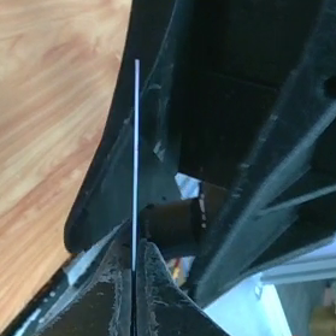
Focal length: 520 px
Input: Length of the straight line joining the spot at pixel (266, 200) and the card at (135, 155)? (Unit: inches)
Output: Straight line: 1.9 inches.
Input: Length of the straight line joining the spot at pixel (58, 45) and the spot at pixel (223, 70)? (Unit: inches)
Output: Straight line: 13.4 inches.
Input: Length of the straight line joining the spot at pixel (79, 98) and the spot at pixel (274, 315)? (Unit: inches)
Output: Straight line: 22.9 inches.
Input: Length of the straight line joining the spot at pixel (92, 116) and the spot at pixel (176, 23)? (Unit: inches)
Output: Straight line: 14.0 inches.
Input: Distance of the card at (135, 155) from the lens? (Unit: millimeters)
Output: Approximately 183 millimeters.
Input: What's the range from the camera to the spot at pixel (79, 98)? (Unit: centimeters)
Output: About 52.5 centimeters.
